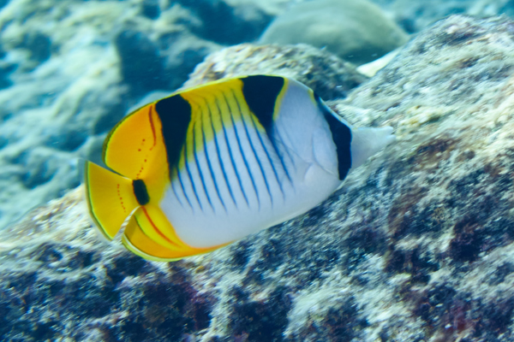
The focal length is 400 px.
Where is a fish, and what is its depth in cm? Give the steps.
Pixel: (220, 165)
Edges: (86, 201), (390, 126)
Size in pixels = sqrt((390 - 86)^2 + (201 - 126)^2) = 313 px
True size: about 14.7 cm
Distance from the camera = focal length * true size / size in pixels = 400 * 14.7 / 313 = 18.8 cm
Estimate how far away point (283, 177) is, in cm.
18.7
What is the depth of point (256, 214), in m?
0.186
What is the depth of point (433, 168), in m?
0.212
